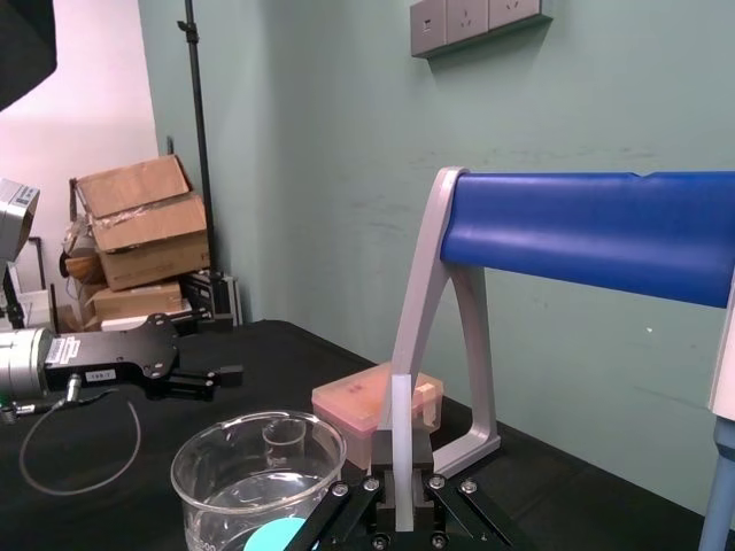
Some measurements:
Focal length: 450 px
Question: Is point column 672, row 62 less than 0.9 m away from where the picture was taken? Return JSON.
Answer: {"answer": true}

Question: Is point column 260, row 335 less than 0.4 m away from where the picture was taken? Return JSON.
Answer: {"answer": false}

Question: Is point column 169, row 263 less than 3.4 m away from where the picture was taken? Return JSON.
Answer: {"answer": true}

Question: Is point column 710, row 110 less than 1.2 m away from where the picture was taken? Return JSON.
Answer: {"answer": true}

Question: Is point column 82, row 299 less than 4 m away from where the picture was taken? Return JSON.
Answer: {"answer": true}

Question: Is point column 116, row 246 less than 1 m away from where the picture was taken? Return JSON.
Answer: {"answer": false}

